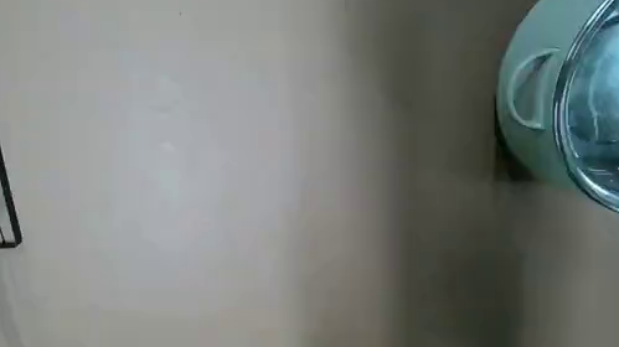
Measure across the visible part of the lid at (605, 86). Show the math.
Actual size ≈ 18.2 cm
Edges: (605, 0), (605, 205)
Size in pixels = 205 − 0 = 205 px
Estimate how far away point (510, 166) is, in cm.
57.4
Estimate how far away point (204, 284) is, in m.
0.639
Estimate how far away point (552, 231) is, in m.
0.600
